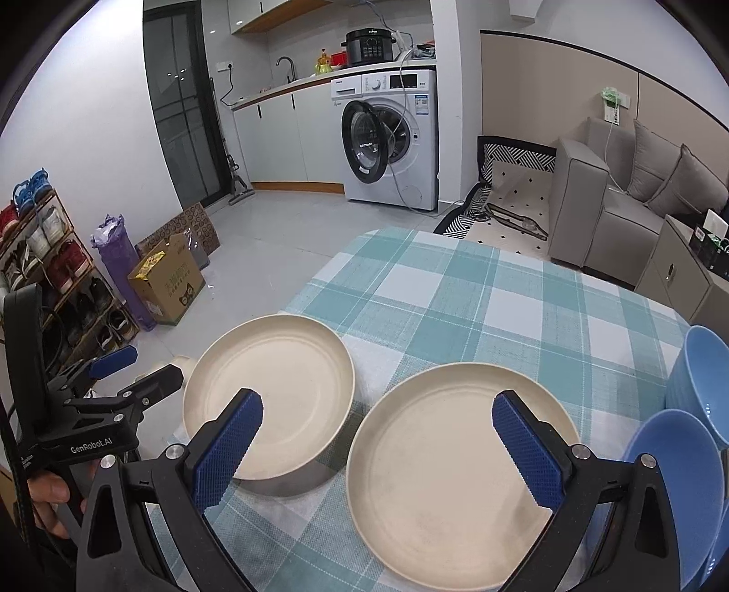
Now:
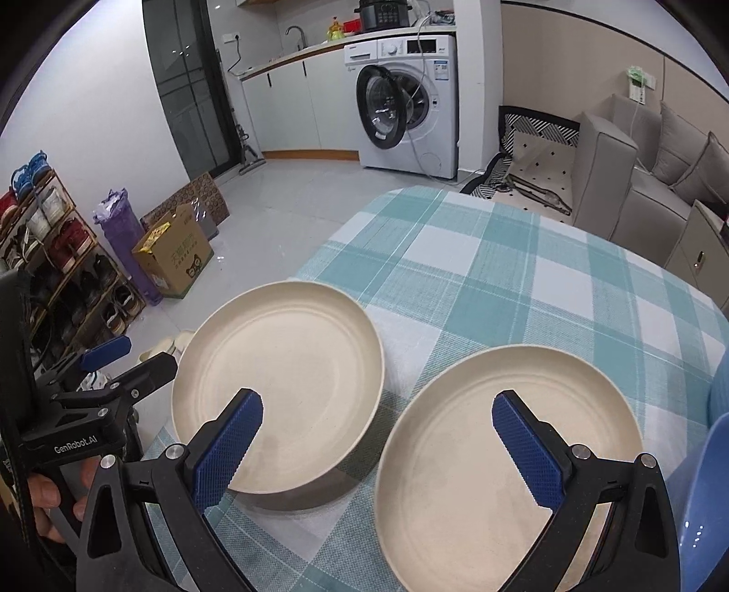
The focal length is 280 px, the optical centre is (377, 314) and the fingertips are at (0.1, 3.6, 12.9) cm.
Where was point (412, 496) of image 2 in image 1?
[376, 482]
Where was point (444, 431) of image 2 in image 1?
[402, 433]
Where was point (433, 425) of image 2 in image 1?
[392, 427]
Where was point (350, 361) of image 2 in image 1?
[328, 379]
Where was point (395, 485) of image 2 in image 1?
[363, 476]
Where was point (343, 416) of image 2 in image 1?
[322, 421]
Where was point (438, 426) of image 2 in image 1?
[396, 428]
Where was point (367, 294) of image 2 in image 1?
[343, 326]
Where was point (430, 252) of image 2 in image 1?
[398, 288]
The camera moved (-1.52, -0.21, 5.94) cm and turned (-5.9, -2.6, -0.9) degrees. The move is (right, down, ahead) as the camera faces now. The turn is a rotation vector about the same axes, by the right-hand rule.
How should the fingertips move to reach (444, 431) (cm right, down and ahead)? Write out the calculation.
Same point in image 1: (402, 433)
Lens distortion: too large to triangulate
Depth by eye ≈ 17.7 cm
Right of the camera ≈ 4.6 cm
Down from the camera ≈ 8.1 cm
From the fingertips = (right, down, depth) − fingertips = (4.6, 8.1, 17.7) − (0.1, 3.6, 12.9) = (4.5, 4.5, 4.8) cm
Between the fingers? no
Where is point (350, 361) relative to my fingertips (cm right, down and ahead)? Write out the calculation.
Same point in image 1: (328, 379)
Lens distortion: too large to triangulate
Depth by eye ≈ 22.6 cm
Right of the camera = (x − centre x) × depth ÷ focal length = (350 − 377) × 22.6 ÷ 280 = -2.2 cm
Down from the camera = (y − centre y) × depth ÷ focal length = (361 − 314) × 22.6 ÷ 280 = 3.8 cm
From the fingertips = (right, down, depth) − fingertips = (-2.2, 3.8, 22.6) − (0.1, 3.6, 12.9) = (-2.3, 0.2, 9.7) cm
Between the fingers? no
